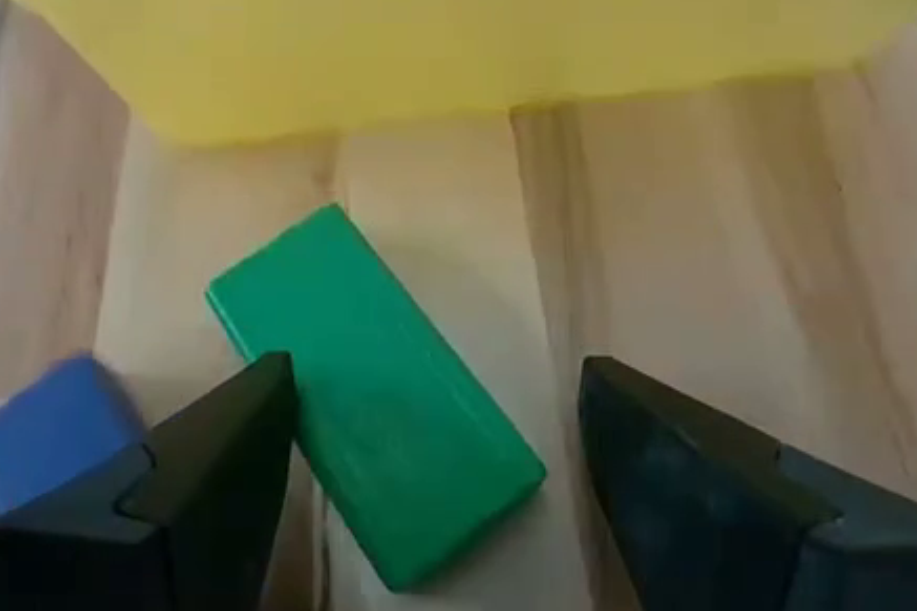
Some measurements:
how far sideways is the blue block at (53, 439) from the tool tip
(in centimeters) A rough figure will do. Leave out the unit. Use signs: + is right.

-6

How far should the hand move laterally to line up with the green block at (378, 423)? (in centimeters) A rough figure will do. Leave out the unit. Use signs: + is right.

-1

